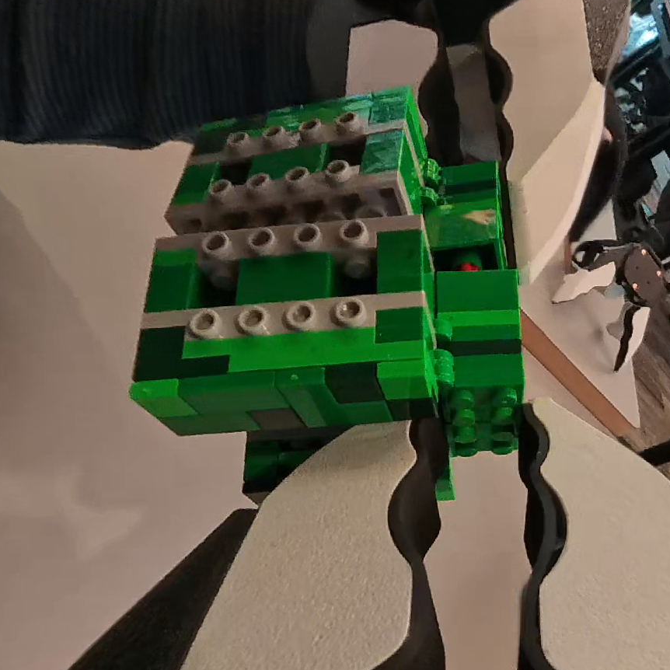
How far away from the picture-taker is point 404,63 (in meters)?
0.188

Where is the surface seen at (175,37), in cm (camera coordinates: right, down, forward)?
(-5.6, -11.3, 30.1)

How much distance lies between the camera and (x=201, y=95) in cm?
30.8

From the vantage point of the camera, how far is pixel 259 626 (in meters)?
0.074

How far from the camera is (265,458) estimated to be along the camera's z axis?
131 millimetres

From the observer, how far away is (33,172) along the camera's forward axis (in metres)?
0.405

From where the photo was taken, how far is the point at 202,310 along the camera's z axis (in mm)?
115

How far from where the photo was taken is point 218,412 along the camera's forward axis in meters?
0.114

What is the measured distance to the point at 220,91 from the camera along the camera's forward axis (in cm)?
30.5

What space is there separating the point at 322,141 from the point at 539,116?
59mm

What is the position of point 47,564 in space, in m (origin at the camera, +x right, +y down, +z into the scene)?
(-0.122, 0.106, 0.300)

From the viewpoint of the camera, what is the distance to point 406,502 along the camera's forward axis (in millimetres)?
94

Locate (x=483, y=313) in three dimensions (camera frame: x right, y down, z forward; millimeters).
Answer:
(29, -3, 119)
